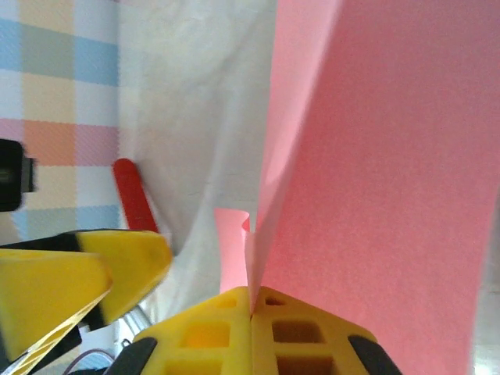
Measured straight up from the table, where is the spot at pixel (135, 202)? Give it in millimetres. roughly 25 millimeters
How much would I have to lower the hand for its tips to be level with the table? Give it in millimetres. roughly 102 millimeters
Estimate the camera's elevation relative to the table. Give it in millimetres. roughly 157 millimeters
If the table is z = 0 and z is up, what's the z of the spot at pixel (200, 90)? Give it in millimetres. roughly 0 millimeters
